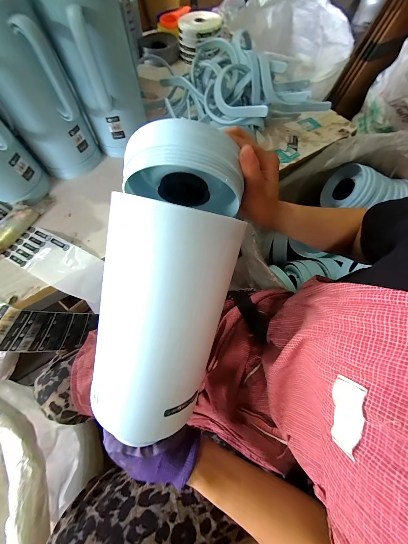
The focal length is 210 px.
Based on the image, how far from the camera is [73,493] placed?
0.415m

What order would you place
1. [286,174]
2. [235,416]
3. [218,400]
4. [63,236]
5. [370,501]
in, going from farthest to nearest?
1. [286,174]
2. [63,236]
3. [218,400]
4. [235,416]
5. [370,501]

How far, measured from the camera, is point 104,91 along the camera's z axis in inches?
16.20

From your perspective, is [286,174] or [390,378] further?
[286,174]

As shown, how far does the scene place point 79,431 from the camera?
0.484 metres

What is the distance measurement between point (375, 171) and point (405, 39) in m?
0.915

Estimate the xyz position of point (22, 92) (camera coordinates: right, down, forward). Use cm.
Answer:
(-35.1, -34.6, 36.6)

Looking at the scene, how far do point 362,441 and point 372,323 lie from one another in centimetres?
9.3

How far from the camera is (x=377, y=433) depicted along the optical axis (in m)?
0.170

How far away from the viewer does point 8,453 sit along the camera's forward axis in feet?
1.246

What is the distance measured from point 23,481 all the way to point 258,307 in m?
0.519

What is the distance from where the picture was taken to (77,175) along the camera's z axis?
0.534 meters

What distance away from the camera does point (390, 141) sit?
57.7 cm

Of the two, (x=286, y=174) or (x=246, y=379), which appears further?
(x=286, y=174)

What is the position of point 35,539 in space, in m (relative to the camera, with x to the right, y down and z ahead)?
(-0.270, 0.424, 0.328)

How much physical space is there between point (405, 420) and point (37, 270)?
0.578 meters

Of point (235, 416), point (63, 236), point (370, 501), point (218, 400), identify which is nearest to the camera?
point (370, 501)

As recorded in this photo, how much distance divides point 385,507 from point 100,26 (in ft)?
2.356

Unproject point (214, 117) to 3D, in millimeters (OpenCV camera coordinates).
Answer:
(23, -396, 518)

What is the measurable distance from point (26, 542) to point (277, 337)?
19.87 inches

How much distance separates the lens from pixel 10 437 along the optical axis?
1.264 ft

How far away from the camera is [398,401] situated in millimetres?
162
